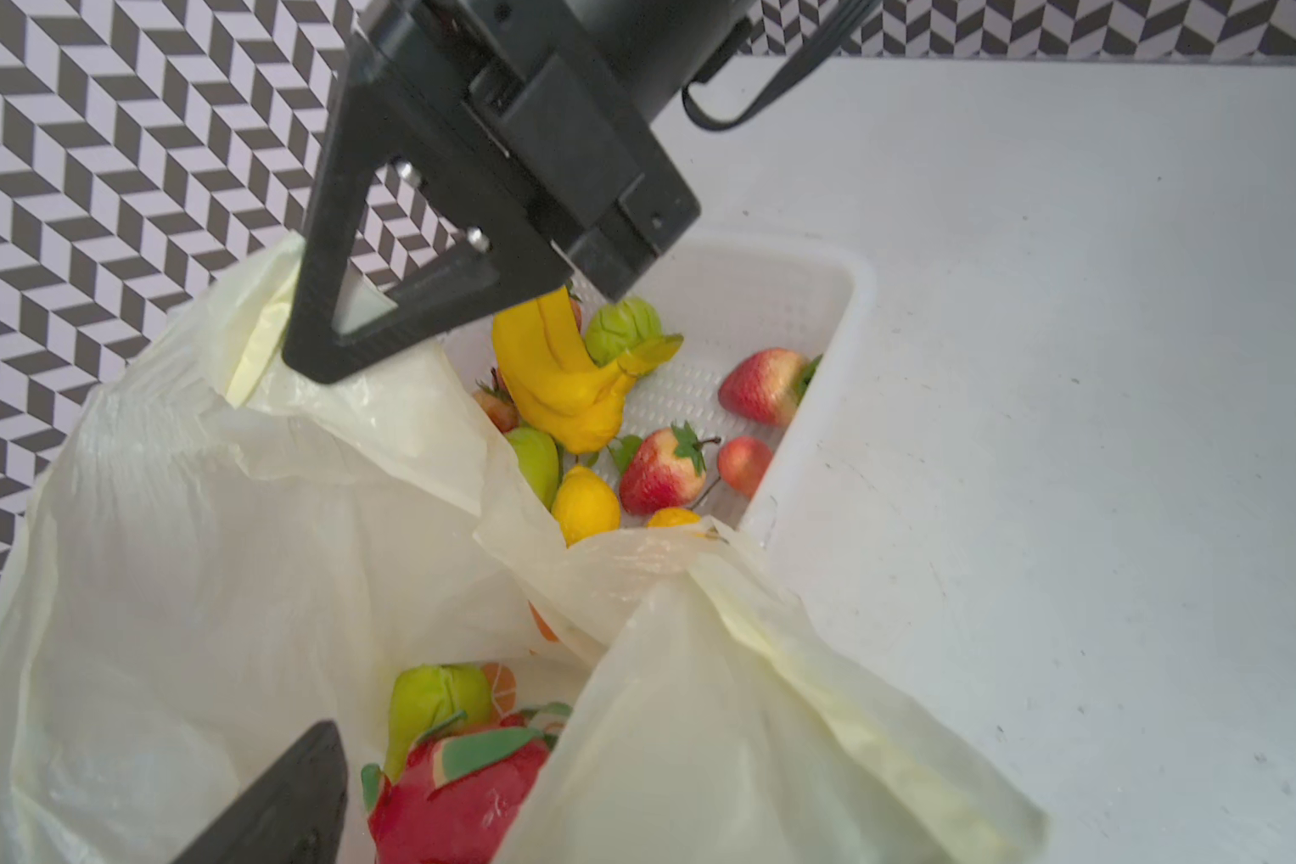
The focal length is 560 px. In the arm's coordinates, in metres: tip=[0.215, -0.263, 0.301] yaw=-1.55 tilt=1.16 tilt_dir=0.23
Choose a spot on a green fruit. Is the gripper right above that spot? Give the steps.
Green fruit: pixel (622, 322)
Where the gripper would land: (796, 845)
Error right in the image ~ -0.040 m
Error up in the image ~ 0.299 m
Image right, in the arm's axes = (cos(yaw), sin(yaw)) = (cos(-1.55), sin(-1.55)) = (0.021, -1.000)
Image up, in the arm's axes = (-sin(yaw), cos(yaw)) = (1.000, 0.021)
Move = error right * image right + error up * image up = -0.040 * (0.021, -1.000) + 0.299 * (1.000, 0.021) = (0.298, 0.046) m
New position = tip + move = (0.215, -0.263) + (0.298, 0.046) = (0.513, -0.217) m
Distance to move = sqrt(0.298**2 + 0.046**2) = 0.302 m
Lined up (within 0.02 m)? 0.302 >= 0.02, so no
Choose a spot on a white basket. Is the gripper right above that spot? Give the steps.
White basket: pixel (747, 294)
Where the gripper would land: (796, 845)
Error right in the image ~ 0.049 m (measured in the arm's xy plane; from this camera angle, the point appears left of the landing spot)
Error up in the image ~ 0.294 m
Image right, in the arm's axes = (cos(yaw), sin(yaw)) = (cos(-1.55), sin(-1.55)) = (0.021, -1.000)
Image up, in the arm's axes = (-sin(yaw), cos(yaw)) = (1.000, 0.021)
Move = error right * image right + error up * image up = 0.049 * (0.021, -1.000) + 0.294 * (1.000, 0.021) = (0.295, -0.043) m
New position = tip + move = (0.215, -0.263) + (0.295, -0.043) = (0.510, -0.306) m
Distance to move = sqrt(0.295**2 + (-0.043)**2) = 0.298 m
Lined up (within 0.02 m)? 0.298 >= 0.02, so no
